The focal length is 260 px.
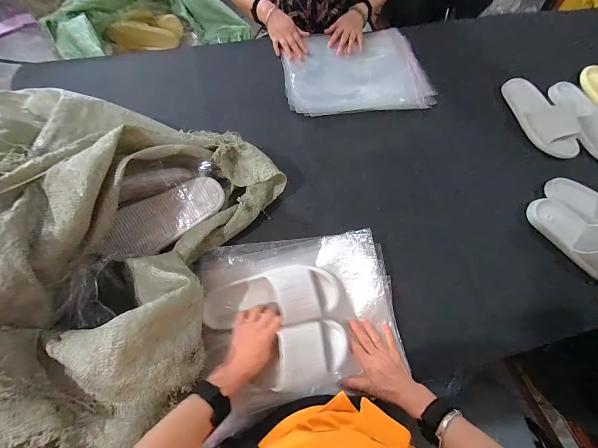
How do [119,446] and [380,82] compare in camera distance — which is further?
[380,82]

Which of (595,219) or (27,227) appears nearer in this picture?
(27,227)

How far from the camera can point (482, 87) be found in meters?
0.846

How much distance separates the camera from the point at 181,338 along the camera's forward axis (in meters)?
0.395

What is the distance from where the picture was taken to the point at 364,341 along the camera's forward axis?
0.516 metres

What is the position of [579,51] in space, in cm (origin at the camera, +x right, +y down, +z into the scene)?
(101.7, -62.7, 96.2)

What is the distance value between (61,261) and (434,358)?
3.511 feet

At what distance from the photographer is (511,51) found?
3.586 feet

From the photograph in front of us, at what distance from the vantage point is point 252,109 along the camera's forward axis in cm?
69.2

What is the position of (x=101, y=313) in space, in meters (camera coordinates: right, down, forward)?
(-0.306, 0.139, 0.410)

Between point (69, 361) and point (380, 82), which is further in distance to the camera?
point (380, 82)

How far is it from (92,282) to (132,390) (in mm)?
172

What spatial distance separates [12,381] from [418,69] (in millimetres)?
1076

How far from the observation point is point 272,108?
0.707 m

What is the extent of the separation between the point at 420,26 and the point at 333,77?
2.378ft

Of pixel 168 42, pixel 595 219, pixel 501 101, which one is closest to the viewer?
pixel 595 219

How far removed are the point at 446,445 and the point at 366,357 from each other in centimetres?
16.2

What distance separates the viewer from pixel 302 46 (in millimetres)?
805

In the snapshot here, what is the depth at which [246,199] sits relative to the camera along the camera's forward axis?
0.555m

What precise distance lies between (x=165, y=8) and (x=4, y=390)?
1344mm

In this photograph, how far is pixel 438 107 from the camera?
2.444 feet

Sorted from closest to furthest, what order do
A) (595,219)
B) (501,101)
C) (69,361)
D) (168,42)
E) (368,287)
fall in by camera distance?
(69,361), (368,287), (595,219), (501,101), (168,42)

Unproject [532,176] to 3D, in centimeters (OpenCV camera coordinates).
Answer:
(61.5, -12.5, 69.8)
